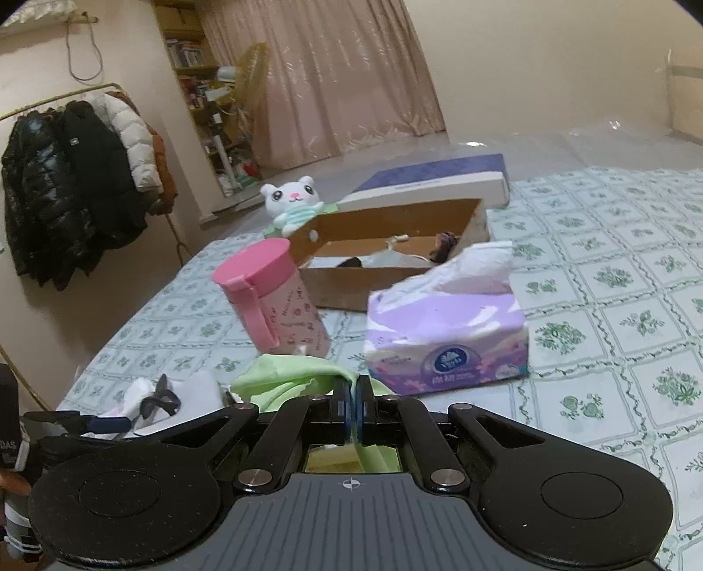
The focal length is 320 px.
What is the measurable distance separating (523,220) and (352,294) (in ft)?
1.053

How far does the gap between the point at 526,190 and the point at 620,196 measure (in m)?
0.208

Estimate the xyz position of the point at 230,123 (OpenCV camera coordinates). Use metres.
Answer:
(-0.814, -1.225, 1.879)

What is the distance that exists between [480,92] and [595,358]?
52.43 inches

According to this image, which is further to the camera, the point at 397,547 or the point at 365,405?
the point at 365,405

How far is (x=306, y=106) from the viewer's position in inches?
78.24

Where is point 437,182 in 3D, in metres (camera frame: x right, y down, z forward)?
(0.172, -0.241, 0.609)

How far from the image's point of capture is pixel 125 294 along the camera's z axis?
136.6cm

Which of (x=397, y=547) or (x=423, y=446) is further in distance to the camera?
(x=423, y=446)

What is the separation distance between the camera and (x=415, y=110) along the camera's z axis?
5.944ft

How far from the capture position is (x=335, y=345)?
0.390 m

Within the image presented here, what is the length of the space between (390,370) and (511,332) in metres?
0.103

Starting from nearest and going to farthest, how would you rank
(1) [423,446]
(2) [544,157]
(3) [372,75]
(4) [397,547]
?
(4) [397,547] → (1) [423,446] → (2) [544,157] → (3) [372,75]

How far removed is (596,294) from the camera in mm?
294

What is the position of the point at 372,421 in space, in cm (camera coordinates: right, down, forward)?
(0.6, 3.4, 9.1)

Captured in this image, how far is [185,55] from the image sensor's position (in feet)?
5.451

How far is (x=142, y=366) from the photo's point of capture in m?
0.484

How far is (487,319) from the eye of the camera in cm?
24.1

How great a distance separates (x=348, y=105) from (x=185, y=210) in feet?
4.128

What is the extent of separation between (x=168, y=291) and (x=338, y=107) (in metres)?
1.806

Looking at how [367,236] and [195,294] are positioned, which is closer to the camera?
[367,236]

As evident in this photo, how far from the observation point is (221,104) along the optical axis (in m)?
1.587

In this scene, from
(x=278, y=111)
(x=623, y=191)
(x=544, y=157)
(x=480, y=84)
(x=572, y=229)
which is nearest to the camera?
(x=572, y=229)
